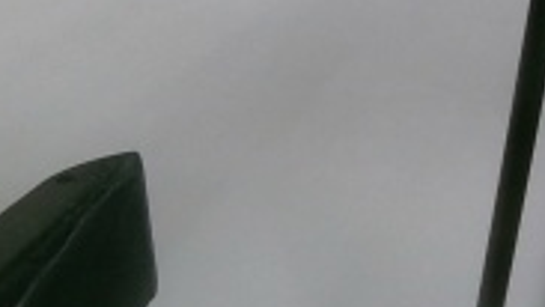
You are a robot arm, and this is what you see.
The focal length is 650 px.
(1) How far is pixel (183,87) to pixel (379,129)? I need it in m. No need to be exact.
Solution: Approximately 0.09 metres.
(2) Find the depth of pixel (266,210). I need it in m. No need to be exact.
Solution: Approximately 0.25 metres.
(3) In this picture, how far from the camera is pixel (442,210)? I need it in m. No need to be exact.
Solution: Approximately 0.25 metres.
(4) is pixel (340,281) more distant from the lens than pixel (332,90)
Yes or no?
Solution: No.
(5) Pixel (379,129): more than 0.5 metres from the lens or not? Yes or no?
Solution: No.
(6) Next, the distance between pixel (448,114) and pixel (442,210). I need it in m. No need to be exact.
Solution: Approximately 0.07 metres.
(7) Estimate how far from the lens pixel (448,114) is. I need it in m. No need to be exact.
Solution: Approximately 0.30 metres.
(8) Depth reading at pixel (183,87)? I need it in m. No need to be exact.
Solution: Approximately 0.31 metres.
